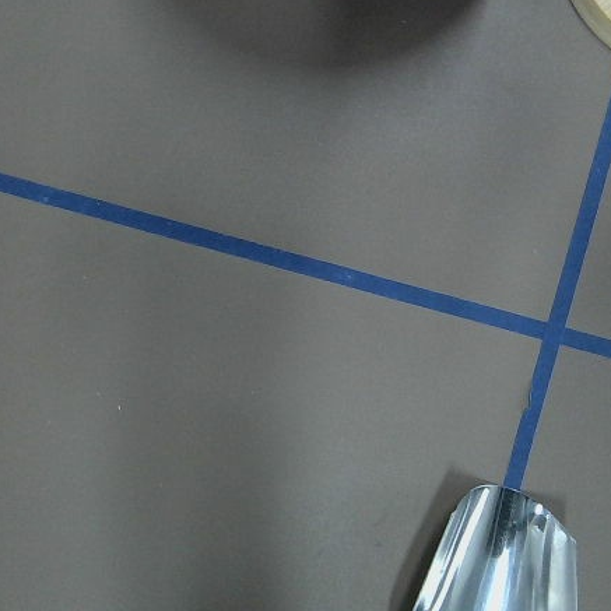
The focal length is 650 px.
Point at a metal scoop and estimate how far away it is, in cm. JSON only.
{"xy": [502, 566], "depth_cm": 34.0}
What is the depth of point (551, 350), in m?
0.360
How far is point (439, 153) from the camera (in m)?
0.357
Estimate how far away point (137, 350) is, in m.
0.351
